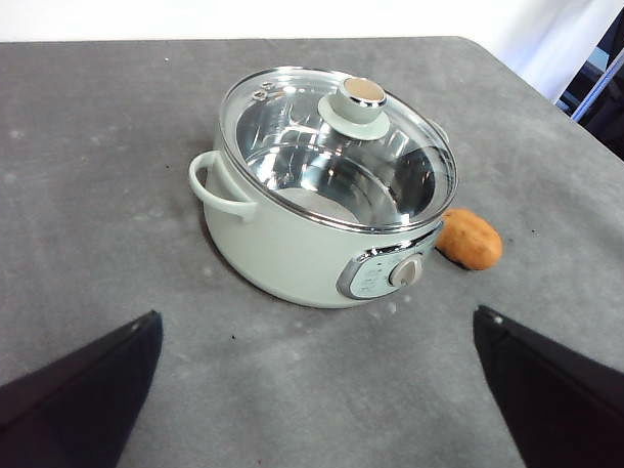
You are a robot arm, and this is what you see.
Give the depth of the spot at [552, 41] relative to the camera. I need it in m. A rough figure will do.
1.34
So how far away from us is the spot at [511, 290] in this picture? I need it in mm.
572
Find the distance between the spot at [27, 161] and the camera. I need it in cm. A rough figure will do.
51
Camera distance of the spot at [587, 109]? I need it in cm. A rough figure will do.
126
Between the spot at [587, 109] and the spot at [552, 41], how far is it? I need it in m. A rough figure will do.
0.24
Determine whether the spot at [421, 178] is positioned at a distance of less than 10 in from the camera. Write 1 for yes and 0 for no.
0
